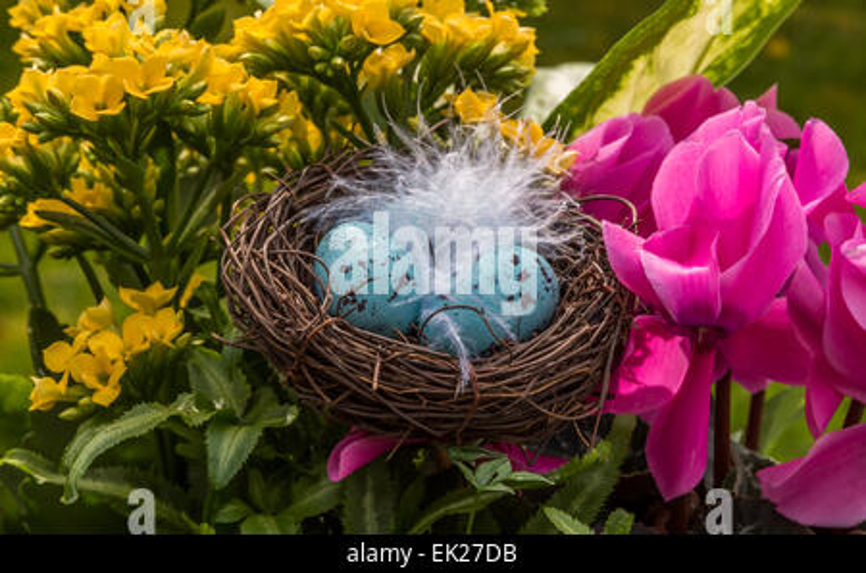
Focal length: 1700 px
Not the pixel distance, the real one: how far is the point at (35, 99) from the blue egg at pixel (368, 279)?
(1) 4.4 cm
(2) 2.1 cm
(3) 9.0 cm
(3)
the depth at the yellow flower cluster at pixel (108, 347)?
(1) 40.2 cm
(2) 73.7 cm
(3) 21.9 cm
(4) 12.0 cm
(1)
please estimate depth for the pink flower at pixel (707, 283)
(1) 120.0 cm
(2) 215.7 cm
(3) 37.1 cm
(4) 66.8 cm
(3)
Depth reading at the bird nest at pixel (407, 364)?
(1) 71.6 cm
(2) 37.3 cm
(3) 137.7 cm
(2)
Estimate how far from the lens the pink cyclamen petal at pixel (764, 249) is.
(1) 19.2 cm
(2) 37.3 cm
(2)
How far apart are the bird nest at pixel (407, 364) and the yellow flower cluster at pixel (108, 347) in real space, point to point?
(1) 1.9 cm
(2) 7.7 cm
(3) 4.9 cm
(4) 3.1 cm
(2)
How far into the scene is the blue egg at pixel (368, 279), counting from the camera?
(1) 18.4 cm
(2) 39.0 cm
(2)
